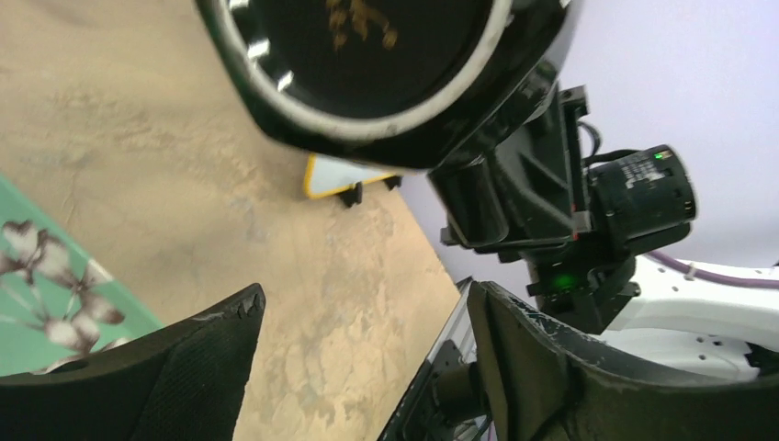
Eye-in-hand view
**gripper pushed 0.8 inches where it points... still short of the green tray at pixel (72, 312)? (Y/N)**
Y

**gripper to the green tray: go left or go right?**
left

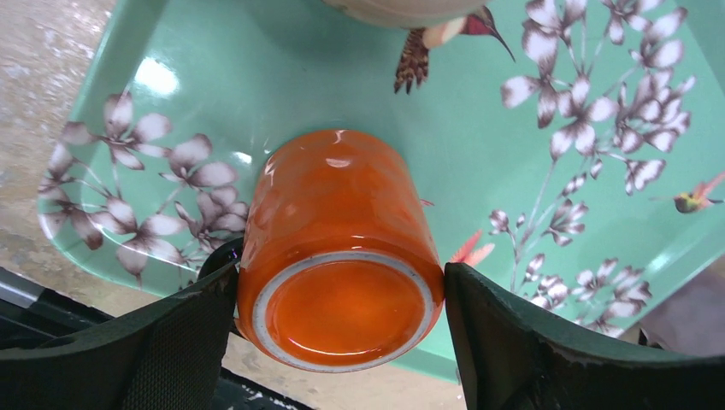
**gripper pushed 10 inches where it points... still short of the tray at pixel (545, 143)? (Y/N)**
N

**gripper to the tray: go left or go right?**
right

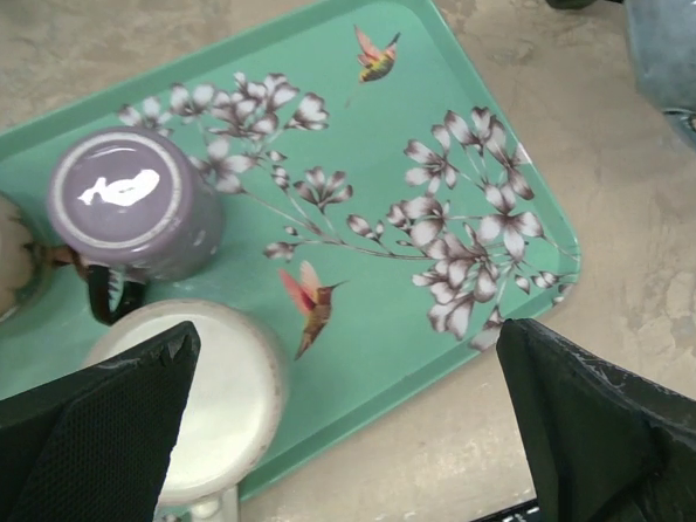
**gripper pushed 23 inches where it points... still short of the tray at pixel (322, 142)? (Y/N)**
N

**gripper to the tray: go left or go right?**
left

